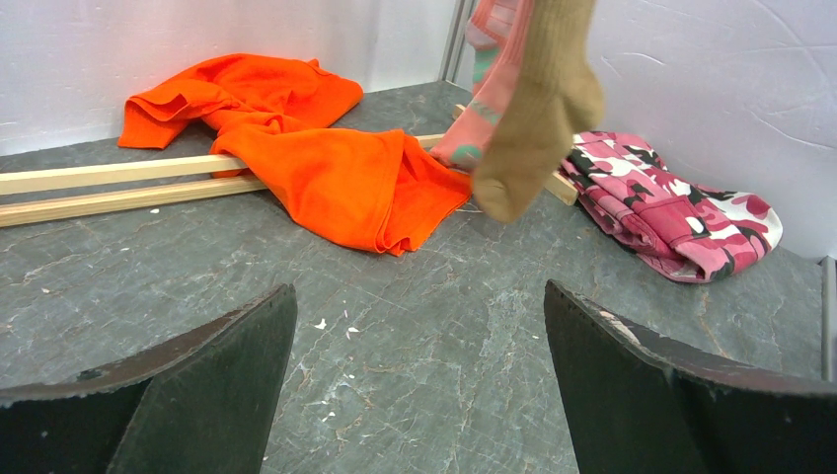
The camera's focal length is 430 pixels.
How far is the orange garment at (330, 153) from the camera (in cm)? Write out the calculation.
True size ≈ 35.7 cm
Edge pixels: (167, 80), (454, 209)
Apparent size = sqrt((454 - 167)^2 + (209 - 80)^2) = 315 px
Distance from the camera = focal length * true size / apparent size = 430 * 35.7 / 315 = 48.7 cm
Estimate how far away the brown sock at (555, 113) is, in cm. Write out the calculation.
True size ≈ 8.0 cm
Edge pixels: (511, 98), (593, 127)
Apparent size = sqrt((593 - 511)^2 + (127 - 98)^2) = 87 px
Distance from the camera = focal length * true size / apparent size = 430 * 8.0 / 87 = 39.5 cm
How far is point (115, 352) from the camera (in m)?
0.282
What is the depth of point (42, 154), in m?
0.424
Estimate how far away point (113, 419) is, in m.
0.060
